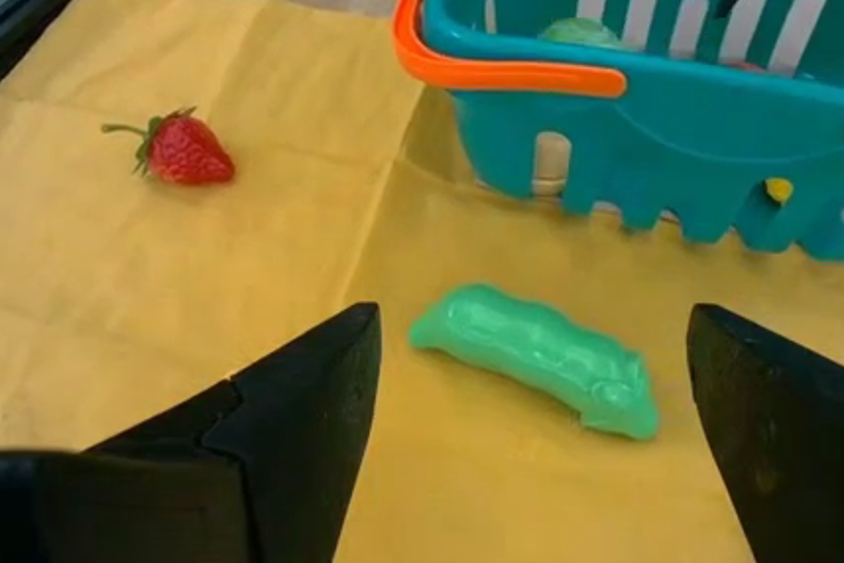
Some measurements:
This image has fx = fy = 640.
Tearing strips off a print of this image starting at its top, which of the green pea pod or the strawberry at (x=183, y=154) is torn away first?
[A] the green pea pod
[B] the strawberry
[B] the strawberry
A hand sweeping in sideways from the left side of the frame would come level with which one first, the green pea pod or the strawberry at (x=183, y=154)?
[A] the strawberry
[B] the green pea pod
[A] the strawberry
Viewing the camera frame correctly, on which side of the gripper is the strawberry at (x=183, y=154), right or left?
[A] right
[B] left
[B] left
